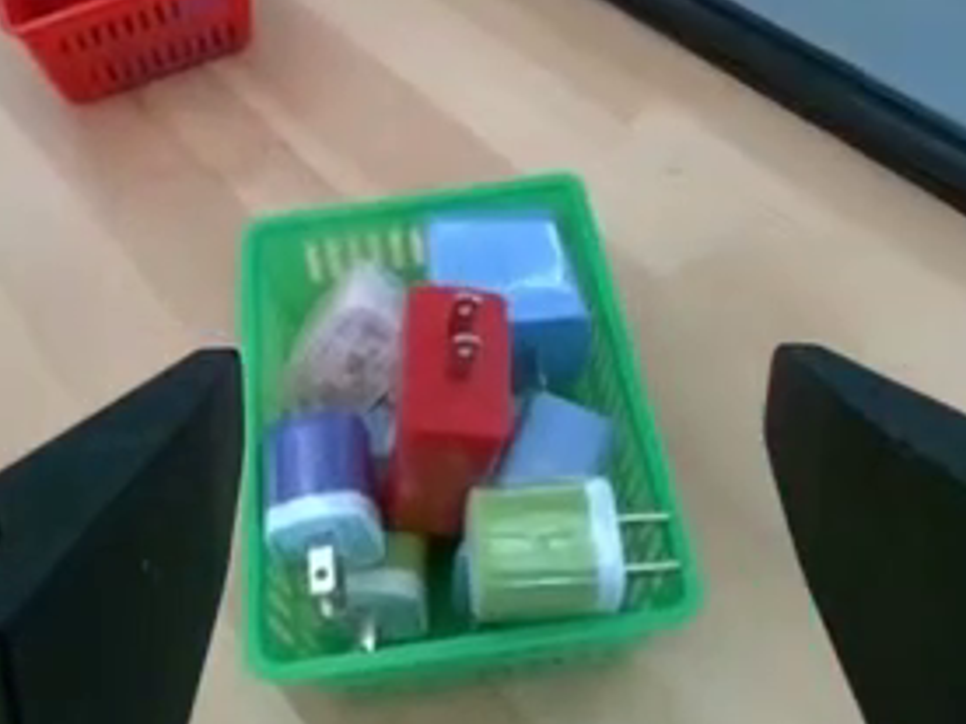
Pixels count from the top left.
Which half of the photo should I crop off to keep the part of the green basket at (302, 246), left or right?
A) right
B) left
A
Sorting detections by x descending, would the green basket at (302, 246) come after or before an object sitting exactly at the image centre?
A) before
B) after
B
